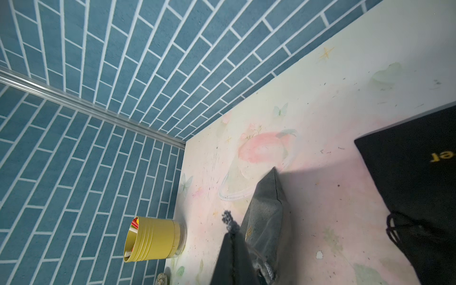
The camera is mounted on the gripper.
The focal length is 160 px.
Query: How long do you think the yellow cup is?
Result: The span of the yellow cup along its longest direction is 18 centimeters.
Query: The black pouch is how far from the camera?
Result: The depth of the black pouch is 18 centimeters.
